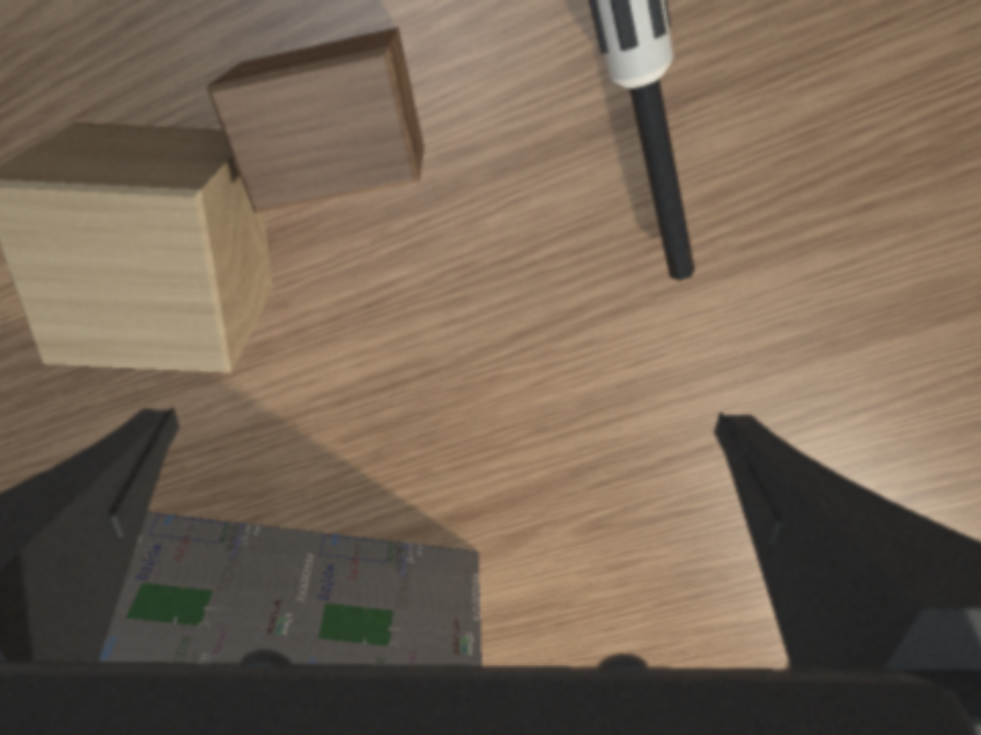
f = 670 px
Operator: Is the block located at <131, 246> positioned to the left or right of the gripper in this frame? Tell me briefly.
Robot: Left, judging by the image.
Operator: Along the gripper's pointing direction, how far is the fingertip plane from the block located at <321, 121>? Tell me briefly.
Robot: Roughly 7.1 centimeters.
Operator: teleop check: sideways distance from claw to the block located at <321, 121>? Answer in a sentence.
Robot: That's 3.0 centimeters to the left.
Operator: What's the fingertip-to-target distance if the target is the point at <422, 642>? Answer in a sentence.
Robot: I estimate 16.2 centimeters.
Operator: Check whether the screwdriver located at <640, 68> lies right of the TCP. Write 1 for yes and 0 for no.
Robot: 1
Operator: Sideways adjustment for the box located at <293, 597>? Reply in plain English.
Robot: Roughly 5.9 centimeters to the left for the box located at <293, 597>.
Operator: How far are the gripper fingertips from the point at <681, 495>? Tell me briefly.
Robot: About 18.4 centimeters.
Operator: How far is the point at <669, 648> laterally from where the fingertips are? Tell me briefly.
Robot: Just about 10.9 centimeters to the right.
